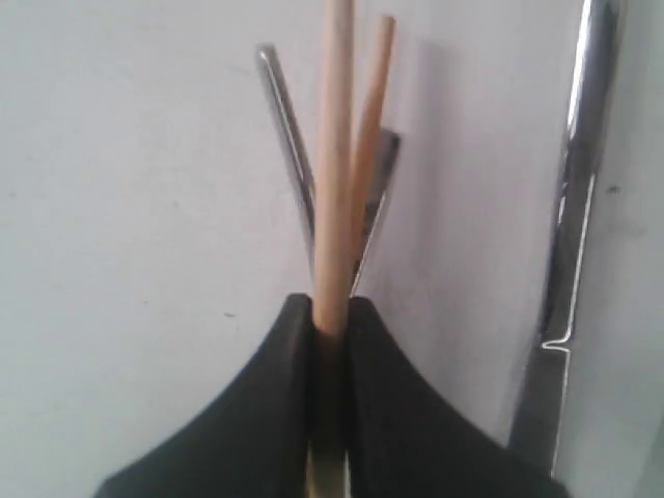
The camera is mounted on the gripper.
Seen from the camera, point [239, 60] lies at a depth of 15.6 cm.
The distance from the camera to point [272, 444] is 7.2 cm.
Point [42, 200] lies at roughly 16.1 cm from the camera.
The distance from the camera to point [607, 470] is 16.5 cm.
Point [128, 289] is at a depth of 16.3 cm.
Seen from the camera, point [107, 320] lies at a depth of 16.4 cm.
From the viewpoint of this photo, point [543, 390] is 16.1 cm away.
